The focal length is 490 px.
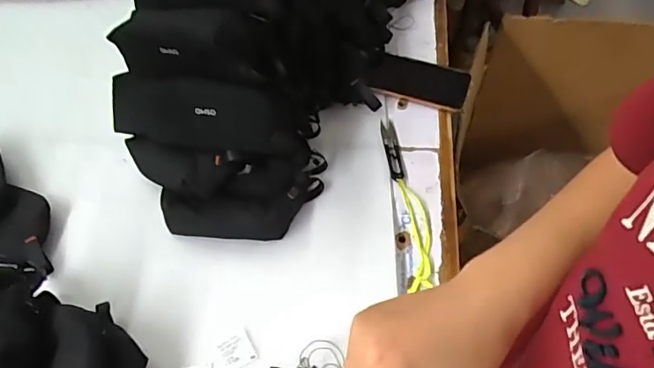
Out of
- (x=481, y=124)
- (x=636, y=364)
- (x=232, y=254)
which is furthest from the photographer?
(x=481, y=124)

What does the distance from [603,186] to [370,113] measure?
41.4 cm

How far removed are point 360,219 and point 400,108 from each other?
0.19m

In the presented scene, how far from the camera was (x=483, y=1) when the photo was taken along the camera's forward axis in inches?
58.83

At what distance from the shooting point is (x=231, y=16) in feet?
1.80

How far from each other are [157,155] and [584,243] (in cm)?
53.1

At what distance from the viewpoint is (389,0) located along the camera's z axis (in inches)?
32.01

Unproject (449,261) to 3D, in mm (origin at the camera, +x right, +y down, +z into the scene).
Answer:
(154, 97, 620)

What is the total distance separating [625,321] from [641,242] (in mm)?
35

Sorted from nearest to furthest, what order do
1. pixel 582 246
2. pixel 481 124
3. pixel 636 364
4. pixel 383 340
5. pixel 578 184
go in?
1. pixel 636 364
2. pixel 383 340
3. pixel 582 246
4. pixel 578 184
5. pixel 481 124

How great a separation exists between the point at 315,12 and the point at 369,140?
0.20m

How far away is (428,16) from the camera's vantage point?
32.39 inches

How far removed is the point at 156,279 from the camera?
63.0 cm

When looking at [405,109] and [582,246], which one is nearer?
[582,246]

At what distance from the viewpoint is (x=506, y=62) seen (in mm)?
1105

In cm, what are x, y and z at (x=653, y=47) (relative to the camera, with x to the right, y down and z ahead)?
(70.3, -29.5, 106.4)

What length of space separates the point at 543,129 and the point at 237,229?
35.60 inches

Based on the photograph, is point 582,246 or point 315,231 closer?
point 582,246

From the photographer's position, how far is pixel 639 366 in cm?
20.3

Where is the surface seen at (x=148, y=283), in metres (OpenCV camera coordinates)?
(-0.227, 0.127, 0.628)

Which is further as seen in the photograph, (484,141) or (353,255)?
(484,141)

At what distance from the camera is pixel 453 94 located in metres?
0.76

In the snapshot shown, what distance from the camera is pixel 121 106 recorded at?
0.66 meters
